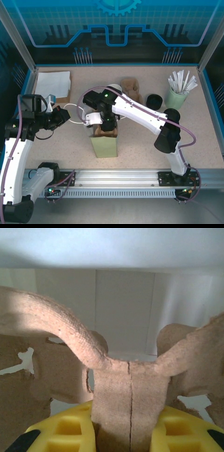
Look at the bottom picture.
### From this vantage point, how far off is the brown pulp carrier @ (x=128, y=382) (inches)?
About 2.5 in.

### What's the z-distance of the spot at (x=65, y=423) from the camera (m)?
Roughly 0.070 m from the viewpoint.

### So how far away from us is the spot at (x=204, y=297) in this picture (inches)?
8.8 in, roughly.

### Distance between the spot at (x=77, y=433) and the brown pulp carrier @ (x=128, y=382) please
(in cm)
About 3.0 cm.

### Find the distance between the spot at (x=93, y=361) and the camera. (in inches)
The spot at (x=93, y=361) sits about 2.5 in away.

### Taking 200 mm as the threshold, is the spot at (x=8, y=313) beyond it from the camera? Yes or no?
No.

